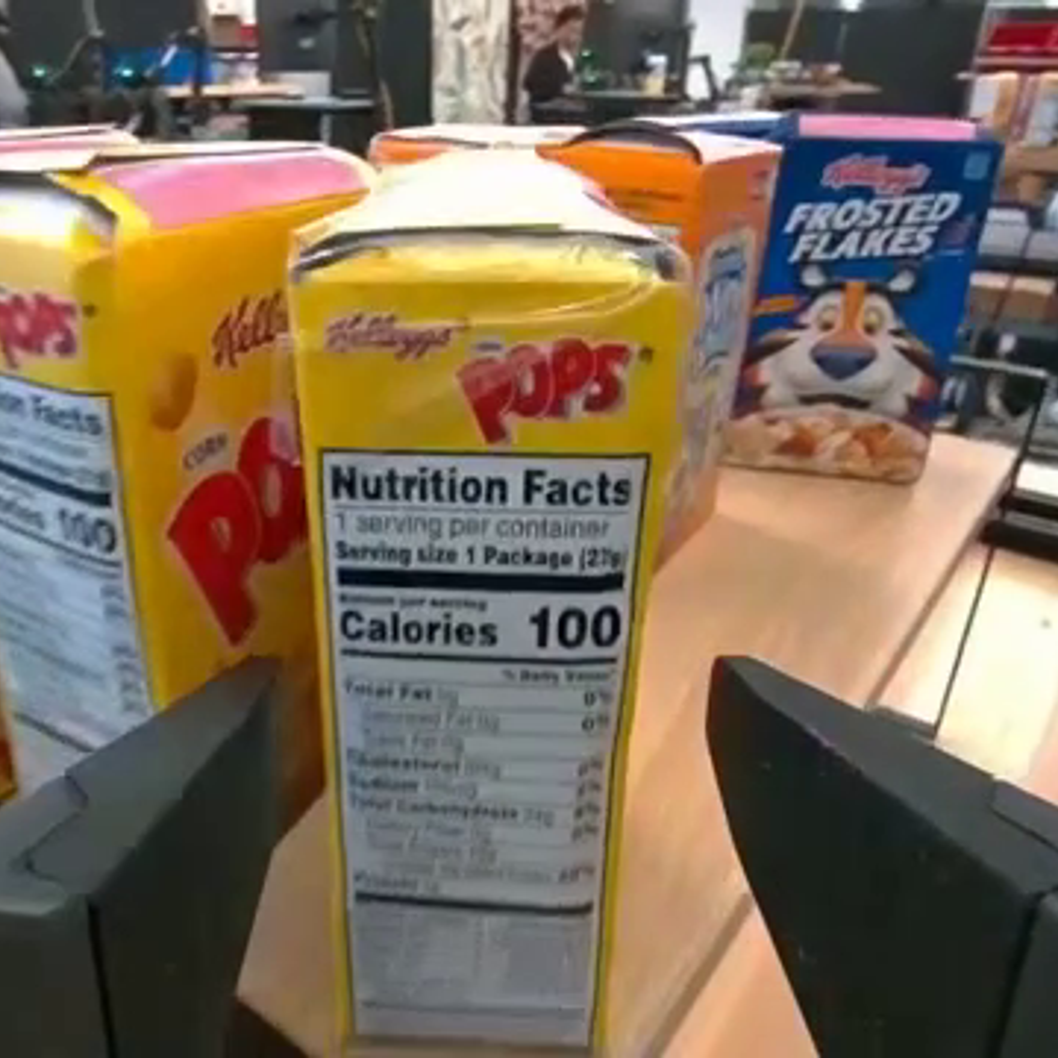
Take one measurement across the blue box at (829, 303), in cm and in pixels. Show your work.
Physical size ≈ 12.5 cm
Edges: (823, 472), (836, 116)
Size in pixels = √((836 − 823)² + (472 − 116)²) = 356 px
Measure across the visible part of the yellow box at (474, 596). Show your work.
Physical size ≈ 3.8 cm
Edges: (319, 589), (642, 604)
Size in pixels = √((642 − 319)² + (604 − 589)²) = 323 px
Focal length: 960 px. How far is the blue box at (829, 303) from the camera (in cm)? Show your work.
Distance from the camera = focal length × physical size / size in pixels = 960 × 12.5 / 356 = 33.7 cm
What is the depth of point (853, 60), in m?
5.31
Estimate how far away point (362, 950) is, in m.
0.14
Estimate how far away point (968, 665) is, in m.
0.51
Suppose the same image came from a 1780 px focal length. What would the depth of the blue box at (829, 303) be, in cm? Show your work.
Distance from the camera = focal length × physical size / size in pixels = 1780 × 12.5 / 356 = 62.5 cm
